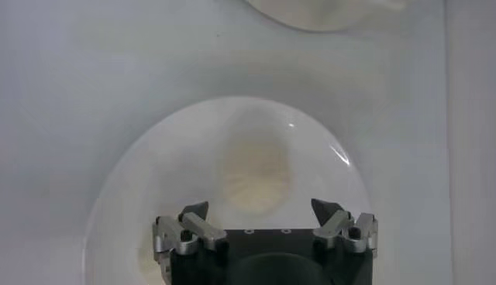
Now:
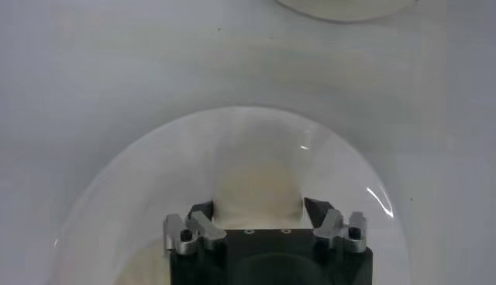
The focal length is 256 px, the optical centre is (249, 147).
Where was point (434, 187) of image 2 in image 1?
[390, 164]
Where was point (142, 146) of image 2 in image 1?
[161, 130]
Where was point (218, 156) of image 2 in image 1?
[221, 139]
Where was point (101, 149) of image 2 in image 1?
[122, 135]
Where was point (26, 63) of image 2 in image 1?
[56, 61]
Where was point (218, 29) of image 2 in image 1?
[217, 36]
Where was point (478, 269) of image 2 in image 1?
[425, 228]
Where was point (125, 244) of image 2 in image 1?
[145, 214]
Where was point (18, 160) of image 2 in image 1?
[50, 145]
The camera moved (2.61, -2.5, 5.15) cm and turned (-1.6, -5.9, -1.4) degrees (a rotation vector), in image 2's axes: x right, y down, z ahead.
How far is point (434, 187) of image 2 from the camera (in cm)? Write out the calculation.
Match in image 1: (390, 164)
Lens distortion: small
Corrected for the turn = (390, 164) rotated by (1.6, 5.9, 1.4) degrees = (426, 162)
Shift in y = 162 - 187 = -25 px
Pixels from centre = 162 - 147 = 15 px
Depth = (focal length · move down - pixels from centre · move ahead) / shift = (256 · (-2.5) - 15 · 5.15) / (-25) = (-640 - 77.25) / (-25) = -717.25 / (-25) = 28.7 cm
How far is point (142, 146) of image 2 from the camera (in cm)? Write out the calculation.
Match in image 1: (161, 130)
Lens distortion: small
Corrected for the turn = (161, 130) rotated by (1.6, 5.9, 1.4) degrees = (190, 122)
Shift in x = 190 - 142 = 48 px
Pixels from centre = 190 - 249 = -59 px
Depth = (focal length · move right - pixels from centre · move ahead) / shift = (256 · 2.61 - (-59) · 5.15) / 48 = (668.16 - (-303.85)) / 48 = 972.01 / 48 = 20.3 cm
